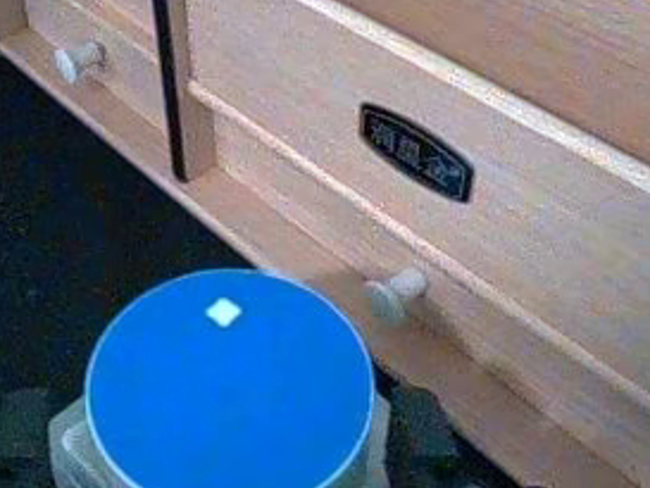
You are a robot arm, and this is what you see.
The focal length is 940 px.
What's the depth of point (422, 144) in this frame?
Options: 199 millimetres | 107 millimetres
199 millimetres
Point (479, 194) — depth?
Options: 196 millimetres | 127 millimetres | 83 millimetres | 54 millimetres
196 millimetres
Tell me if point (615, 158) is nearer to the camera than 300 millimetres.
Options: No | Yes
Yes
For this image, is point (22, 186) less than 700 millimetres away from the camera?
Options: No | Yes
Yes
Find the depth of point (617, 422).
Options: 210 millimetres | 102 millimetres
210 millimetres
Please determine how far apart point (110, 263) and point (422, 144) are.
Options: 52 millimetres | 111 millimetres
111 millimetres
